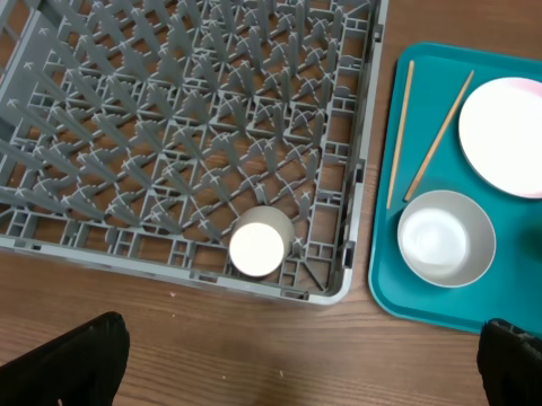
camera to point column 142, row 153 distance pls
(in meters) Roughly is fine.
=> about 0.52 meters
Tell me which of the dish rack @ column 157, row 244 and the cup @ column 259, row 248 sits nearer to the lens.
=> the cup
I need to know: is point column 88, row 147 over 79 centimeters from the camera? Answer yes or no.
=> no
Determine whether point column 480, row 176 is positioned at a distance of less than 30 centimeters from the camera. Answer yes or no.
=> no
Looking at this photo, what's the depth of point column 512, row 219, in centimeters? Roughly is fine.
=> about 47 centimeters
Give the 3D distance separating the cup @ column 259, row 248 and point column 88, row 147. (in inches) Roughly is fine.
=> about 12 inches
